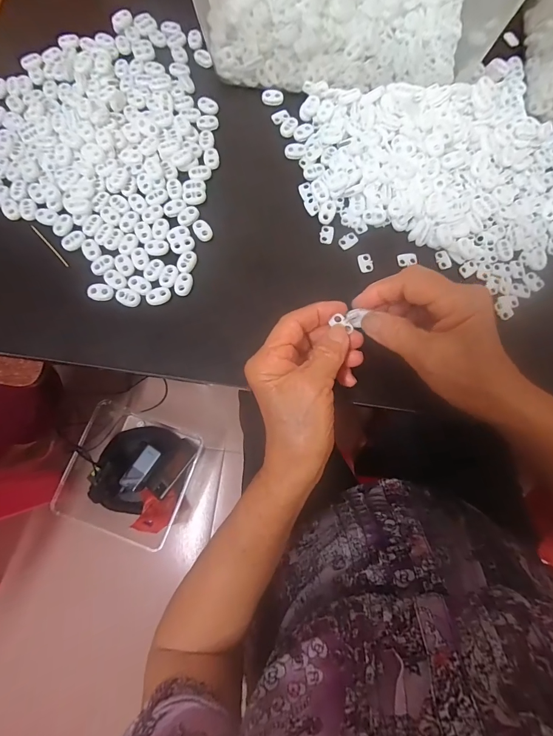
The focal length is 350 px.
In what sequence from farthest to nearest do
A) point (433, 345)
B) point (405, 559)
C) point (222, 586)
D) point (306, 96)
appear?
point (306, 96), point (405, 559), point (222, 586), point (433, 345)

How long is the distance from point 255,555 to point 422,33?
54.7 cm

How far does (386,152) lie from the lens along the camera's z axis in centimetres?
33.5

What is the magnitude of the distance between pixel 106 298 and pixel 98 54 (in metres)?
0.281

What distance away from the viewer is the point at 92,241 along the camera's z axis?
1.088 feet

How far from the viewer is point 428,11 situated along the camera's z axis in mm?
376

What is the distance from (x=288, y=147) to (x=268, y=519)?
0.351 meters

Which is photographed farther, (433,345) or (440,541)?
(440,541)

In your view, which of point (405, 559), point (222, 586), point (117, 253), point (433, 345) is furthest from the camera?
point (117, 253)

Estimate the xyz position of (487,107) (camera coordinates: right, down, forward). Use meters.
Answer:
(0.210, -0.258, 0.341)

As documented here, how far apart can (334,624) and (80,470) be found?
918 mm

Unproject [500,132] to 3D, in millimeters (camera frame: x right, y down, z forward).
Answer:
(226, -237, 346)

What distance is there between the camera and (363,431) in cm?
86.3

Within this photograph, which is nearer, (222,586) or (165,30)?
(222,586)

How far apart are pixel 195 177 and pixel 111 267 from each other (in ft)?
0.405

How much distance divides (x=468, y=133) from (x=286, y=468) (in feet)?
1.202

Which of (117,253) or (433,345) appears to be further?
(117,253)

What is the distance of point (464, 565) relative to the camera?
0.962 feet

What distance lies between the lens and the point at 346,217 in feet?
1.111

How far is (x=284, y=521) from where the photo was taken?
0.826ft

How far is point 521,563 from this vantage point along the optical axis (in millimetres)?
329

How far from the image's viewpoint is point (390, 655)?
0.723 ft

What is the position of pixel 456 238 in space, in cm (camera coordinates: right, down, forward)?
(17.1, -12.2, 32.6)
